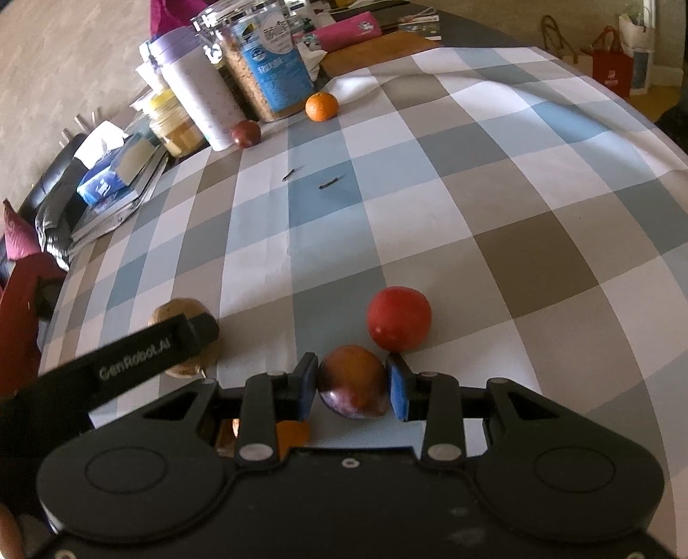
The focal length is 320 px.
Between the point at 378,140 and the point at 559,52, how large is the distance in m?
1.764

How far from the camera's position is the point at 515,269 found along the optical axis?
0.175m

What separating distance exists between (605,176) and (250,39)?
38.6cm

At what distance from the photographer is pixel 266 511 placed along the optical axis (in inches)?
1.60

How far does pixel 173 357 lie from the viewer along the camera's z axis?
0.371 feet

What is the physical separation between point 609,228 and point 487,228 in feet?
0.301

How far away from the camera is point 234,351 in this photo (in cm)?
20.8

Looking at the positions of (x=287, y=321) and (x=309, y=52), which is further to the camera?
(x=309, y=52)

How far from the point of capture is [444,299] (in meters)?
0.182

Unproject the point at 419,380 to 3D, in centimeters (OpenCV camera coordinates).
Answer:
(2.1, 3.0, 9.4)

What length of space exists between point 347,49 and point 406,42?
11.0 cm

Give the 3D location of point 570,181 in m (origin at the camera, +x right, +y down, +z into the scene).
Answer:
(0.166, -0.076, 0.194)

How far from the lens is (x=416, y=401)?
0.090 meters

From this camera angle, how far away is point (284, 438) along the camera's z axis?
0.128 m

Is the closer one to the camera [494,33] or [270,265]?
[270,265]

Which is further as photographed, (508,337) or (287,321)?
(287,321)

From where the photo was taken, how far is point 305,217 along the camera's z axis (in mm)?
257

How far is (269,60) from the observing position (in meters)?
0.309

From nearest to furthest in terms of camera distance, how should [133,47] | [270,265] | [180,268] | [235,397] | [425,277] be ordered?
[235,397] < [425,277] < [270,265] < [180,268] < [133,47]

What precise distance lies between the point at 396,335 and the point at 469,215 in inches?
4.27

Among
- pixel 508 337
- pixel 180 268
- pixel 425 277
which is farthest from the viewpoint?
pixel 180 268

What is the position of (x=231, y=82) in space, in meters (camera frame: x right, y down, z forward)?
(-0.158, -0.262, 0.342)

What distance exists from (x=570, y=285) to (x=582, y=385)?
0.197ft
